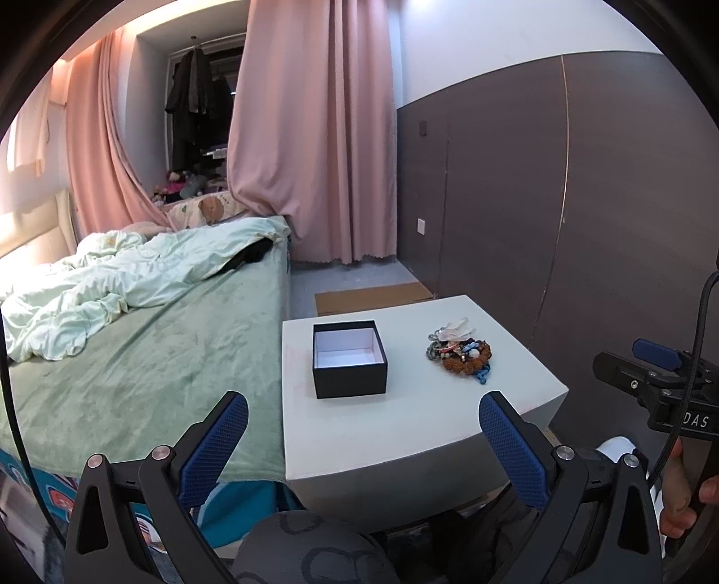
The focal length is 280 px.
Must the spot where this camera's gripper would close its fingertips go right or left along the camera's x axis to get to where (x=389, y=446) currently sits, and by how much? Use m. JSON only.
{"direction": "right", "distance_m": 0.036}

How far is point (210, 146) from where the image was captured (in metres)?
1.850

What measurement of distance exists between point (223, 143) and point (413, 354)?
2545 millimetres

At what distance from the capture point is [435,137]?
1.247 meters

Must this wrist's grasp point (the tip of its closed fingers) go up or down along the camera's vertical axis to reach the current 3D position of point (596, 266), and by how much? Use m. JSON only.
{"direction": "up", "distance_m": 0.162}

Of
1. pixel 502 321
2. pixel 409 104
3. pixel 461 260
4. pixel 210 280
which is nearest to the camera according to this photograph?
pixel 210 280

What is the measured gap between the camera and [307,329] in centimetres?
56.4

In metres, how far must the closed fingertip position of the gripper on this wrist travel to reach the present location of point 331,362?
0.346

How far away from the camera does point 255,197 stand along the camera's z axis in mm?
1588

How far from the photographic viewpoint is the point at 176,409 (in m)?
0.360

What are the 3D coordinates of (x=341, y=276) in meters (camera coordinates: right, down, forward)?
(-0.140, -0.251, 1.936)

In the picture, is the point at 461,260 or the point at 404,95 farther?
the point at 404,95

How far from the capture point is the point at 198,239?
3.611ft

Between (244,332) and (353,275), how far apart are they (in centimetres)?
144.0

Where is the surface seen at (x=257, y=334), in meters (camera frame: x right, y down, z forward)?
(-0.218, 0.045, 0.553)

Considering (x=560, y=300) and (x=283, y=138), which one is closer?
(x=560, y=300)

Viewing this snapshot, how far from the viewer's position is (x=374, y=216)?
1901mm

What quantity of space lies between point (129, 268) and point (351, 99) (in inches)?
63.67

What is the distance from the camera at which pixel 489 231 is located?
1.027 m

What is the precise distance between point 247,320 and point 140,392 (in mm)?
300

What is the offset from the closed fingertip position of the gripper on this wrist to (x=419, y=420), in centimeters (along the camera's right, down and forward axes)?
(7.9, 11.4, 22.7)

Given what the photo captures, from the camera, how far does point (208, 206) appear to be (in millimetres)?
1663

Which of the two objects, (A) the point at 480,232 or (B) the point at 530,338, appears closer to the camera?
(B) the point at 530,338

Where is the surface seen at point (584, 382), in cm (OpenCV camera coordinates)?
(67.8, 21.1, 62.1)

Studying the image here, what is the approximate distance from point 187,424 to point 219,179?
8.920 feet

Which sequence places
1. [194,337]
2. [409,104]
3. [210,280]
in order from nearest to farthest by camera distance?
[194,337] → [210,280] → [409,104]
